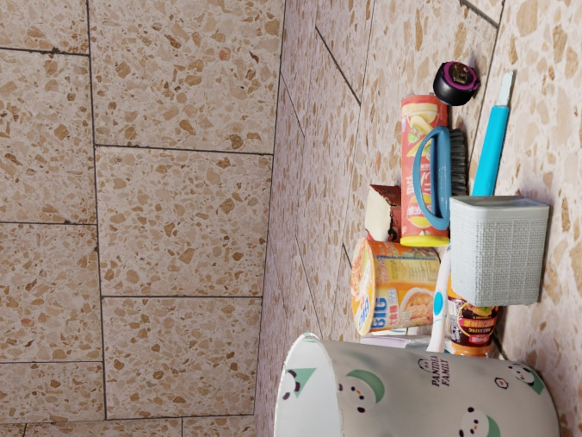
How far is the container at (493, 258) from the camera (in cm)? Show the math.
Edge pixels: (499, 196), (499, 305)
Actual span across the line of sight: about 12.1 cm
Span in the image = 305 - 196 = 109 px
Focal length: about 790 px
Depth = focal length * actual span / span in the image = 790 * 12.1 / 109 = 87.7 cm
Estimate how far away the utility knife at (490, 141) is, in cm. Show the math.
Edge pixels: (510, 70), (482, 196)
Actual span across the line of sight: about 15.8 cm
Span in the image = sqrt((510 - 482)^2 + (196 - 70)^2) = 129 px
Depth = focal length * actual span / span in the image = 790 * 15.8 / 129 = 96.8 cm
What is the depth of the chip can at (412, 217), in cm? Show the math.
Edge pixels: (422, 95), (423, 247)
Actual span across the line of sight: about 22.0 cm
Span in the image = sqrt((423 - 422)^2 + (247 - 95)^2) = 152 px
Depth = focal length * actual span / span in the image = 790 * 22.0 / 152 = 114.3 cm
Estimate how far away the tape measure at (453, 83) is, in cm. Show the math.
Edge pixels: (432, 83), (480, 83)
Actual span across the line of sight: about 6.3 cm
Span in the image = 480 - 432 = 48 px
Depth = focal length * actual span / span in the image = 790 * 6.3 / 48 = 103.7 cm
